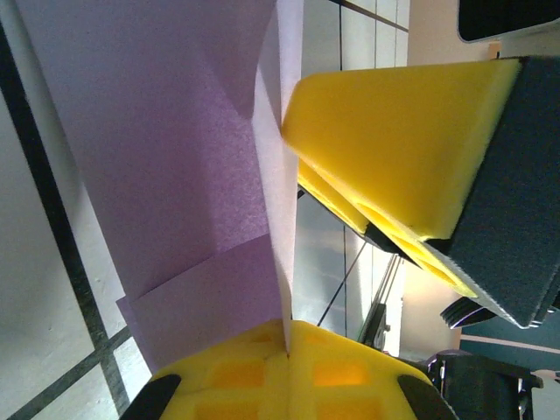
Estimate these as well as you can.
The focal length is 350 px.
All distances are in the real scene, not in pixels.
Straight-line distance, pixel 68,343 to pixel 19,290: 0.018 m.
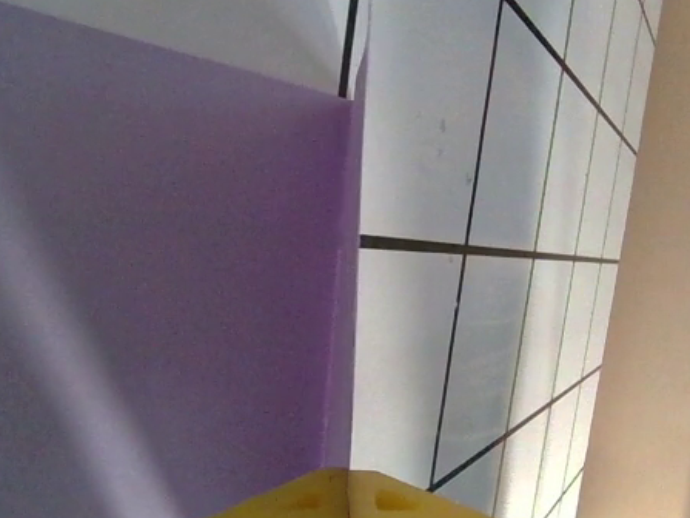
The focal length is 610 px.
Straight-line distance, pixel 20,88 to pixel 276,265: 0.069 m.
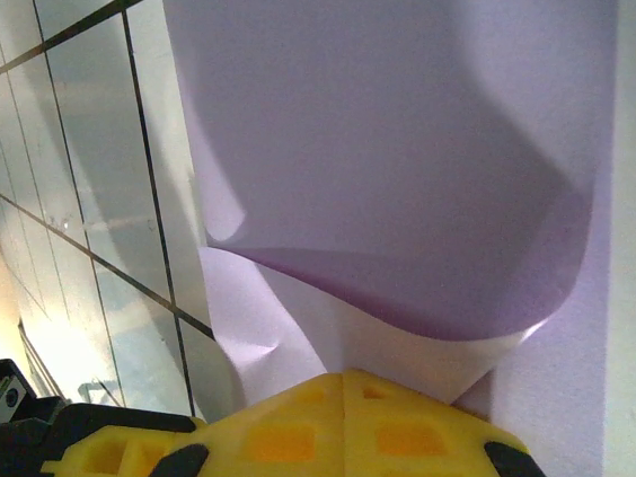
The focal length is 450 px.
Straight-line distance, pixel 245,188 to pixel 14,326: 0.688 m.
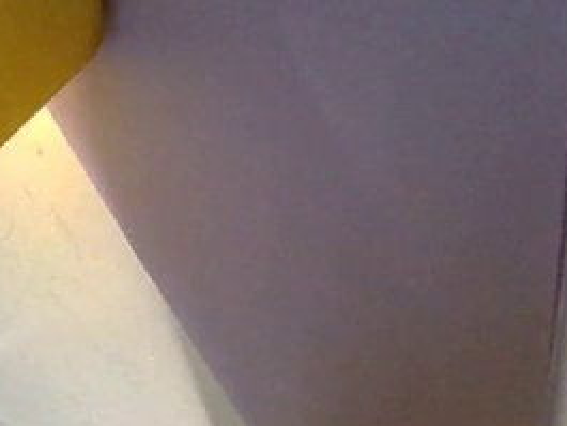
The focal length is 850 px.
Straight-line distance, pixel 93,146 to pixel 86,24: 0.016 m.
